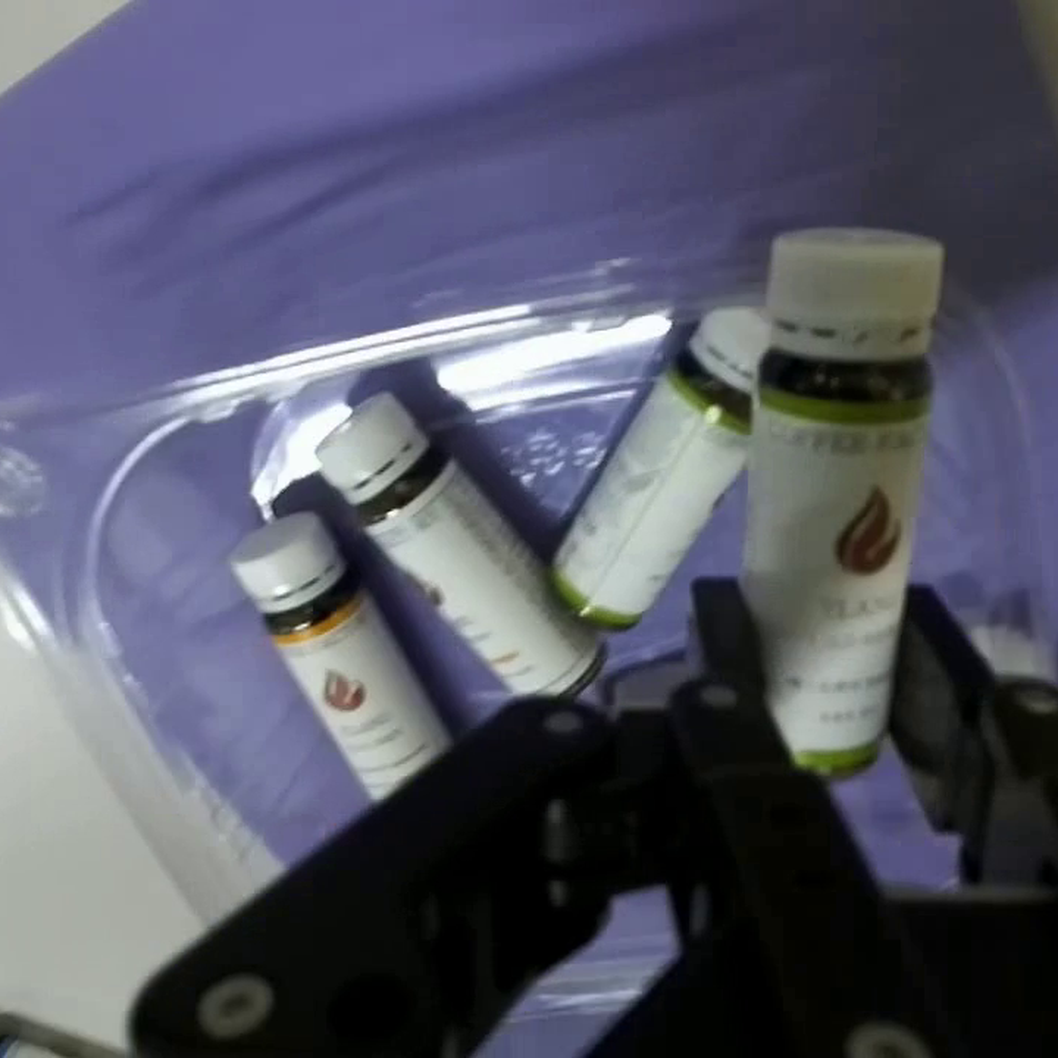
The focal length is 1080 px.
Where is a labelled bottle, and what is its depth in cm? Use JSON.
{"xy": [841, 484], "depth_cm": 14.5}
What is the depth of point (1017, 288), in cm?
21.9
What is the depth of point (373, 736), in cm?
25.8
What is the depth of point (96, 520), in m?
0.259
